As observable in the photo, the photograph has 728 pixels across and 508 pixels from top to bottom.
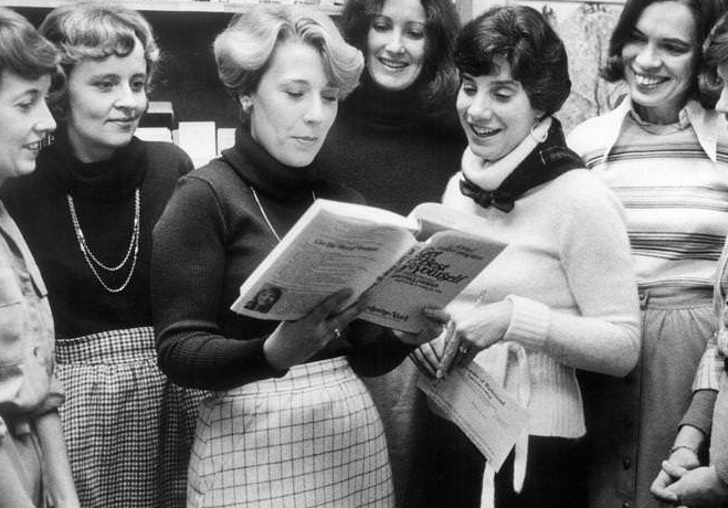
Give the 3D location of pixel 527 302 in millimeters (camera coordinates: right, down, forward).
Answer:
(306, 90, 1833)

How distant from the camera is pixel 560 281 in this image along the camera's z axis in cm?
192

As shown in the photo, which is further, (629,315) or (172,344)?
(629,315)

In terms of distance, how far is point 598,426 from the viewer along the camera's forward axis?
205 cm

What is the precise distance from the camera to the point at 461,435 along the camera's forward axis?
2.04m

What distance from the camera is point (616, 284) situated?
6.09 feet

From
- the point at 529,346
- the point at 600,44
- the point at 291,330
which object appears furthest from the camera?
the point at 600,44

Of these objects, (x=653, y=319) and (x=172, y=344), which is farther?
(x=653, y=319)

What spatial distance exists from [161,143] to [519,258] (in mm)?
824

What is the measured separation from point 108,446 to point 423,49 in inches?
46.4

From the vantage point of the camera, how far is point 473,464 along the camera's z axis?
80.0 inches

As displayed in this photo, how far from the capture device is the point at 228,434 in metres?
1.65

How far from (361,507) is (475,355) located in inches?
13.8

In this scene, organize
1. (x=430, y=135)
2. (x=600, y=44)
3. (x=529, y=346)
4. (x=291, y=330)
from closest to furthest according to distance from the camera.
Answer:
1. (x=291, y=330)
2. (x=529, y=346)
3. (x=430, y=135)
4. (x=600, y=44)

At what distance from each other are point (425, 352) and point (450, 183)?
46 centimetres

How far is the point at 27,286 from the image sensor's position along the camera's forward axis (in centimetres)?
161

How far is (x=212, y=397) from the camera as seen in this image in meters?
1.69

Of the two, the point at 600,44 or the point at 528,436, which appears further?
the point at 600,44

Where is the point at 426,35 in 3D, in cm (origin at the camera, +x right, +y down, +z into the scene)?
(15, -53, 239)

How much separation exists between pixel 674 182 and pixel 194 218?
1036 millimetres

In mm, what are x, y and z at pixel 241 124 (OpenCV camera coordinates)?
(-221, -234, 1780)

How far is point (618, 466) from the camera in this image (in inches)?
79.1

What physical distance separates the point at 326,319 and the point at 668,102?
1025 millimetres
